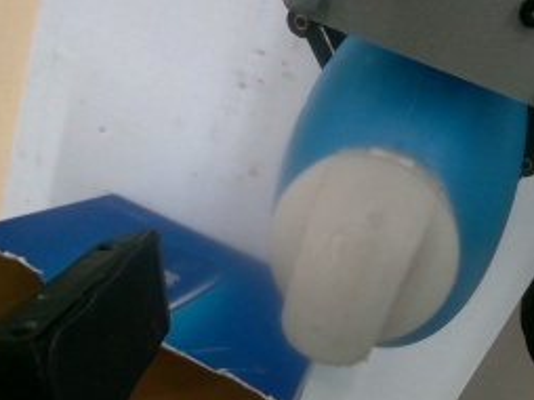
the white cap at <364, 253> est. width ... 2.7 cm
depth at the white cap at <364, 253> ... 5.6 cm
